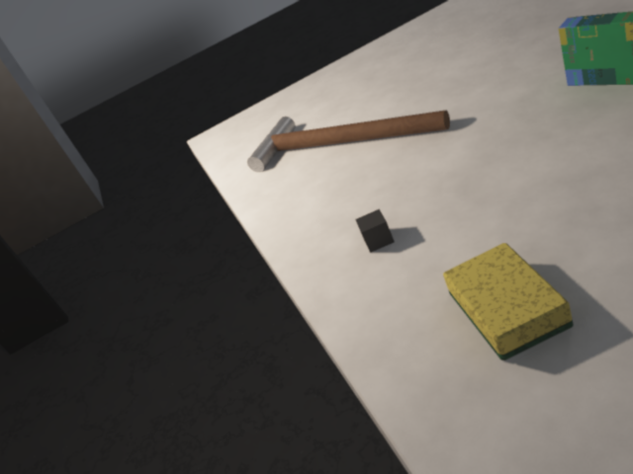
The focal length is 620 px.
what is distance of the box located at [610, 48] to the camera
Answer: 0.697 m
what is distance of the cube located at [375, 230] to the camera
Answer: 0.631 m
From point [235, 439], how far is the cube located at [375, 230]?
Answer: 1.146 m
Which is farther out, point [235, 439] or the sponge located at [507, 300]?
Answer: Point [235, 439]
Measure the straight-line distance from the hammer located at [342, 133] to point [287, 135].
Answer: 0.092 m
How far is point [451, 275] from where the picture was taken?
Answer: 0.533 m
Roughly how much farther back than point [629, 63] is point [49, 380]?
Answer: 1.434 m
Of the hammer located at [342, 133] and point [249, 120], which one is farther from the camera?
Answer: Point [249, 120]
